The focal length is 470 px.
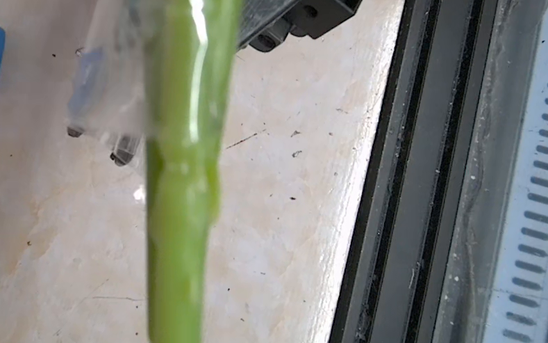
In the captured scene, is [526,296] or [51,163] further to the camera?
[526,296]

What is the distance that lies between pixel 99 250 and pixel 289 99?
0.587 feet

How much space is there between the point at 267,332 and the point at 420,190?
146 mm

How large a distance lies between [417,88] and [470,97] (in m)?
0.036

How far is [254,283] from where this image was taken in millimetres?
354

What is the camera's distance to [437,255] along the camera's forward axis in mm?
375

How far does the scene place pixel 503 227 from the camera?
1.249 ft

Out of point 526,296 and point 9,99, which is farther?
point 526,296

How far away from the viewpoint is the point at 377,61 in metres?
0.376

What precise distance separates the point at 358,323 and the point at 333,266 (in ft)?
0.130

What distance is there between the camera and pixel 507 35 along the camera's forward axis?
1.274 feet

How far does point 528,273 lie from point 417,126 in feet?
0.385

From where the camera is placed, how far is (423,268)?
37.6 centimetres

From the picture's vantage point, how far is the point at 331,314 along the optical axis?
361 mm

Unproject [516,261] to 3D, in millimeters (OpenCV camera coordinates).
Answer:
(159, 56, 381)

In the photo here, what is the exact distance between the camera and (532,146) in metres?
0.387

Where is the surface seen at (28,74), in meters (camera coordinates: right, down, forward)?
(-0.195, -0.072, 0.334)

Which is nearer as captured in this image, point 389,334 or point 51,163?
point 51,163

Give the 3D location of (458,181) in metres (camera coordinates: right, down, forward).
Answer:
(0.125, 0.004, 0.379)

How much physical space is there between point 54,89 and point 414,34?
279mm

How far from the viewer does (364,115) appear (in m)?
0.372
